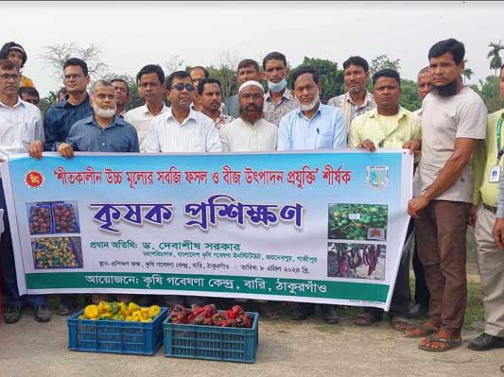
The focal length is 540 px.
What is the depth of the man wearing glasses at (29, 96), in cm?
660.9
